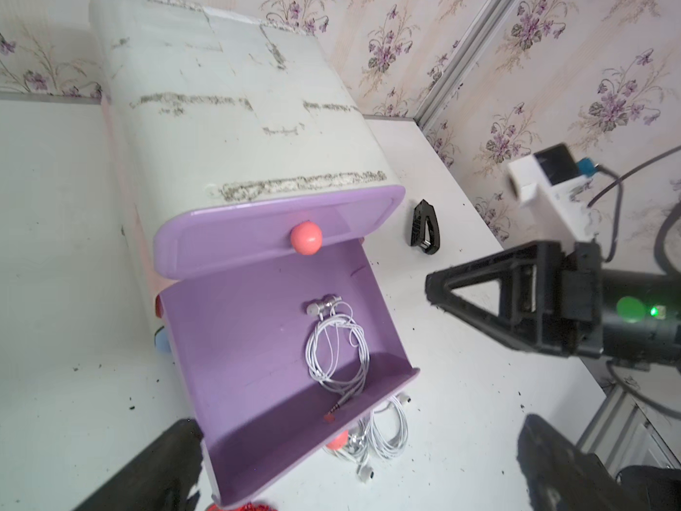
Input: What's the camera depth reading for the spot at (543, 109) (centimetres)? Write numbers in words.
Output: sixty-seven centimetres
Input: Tell me which of the spot at (184, 153) and the spot at (443, 465) sits nearer to the lens.
Output: the spot at (184, 153)
Input: Tell me the distance from the viewpoint to the spot at (488, 109). (Unit: centimetres) Write numbers in words.
Output: seventy-six centimetres
Input: What's the 3D distance the spot at (543, 109) to the spot at (85, 45) (centimetres)? Write numbers in words.
Output: eighty centimetres
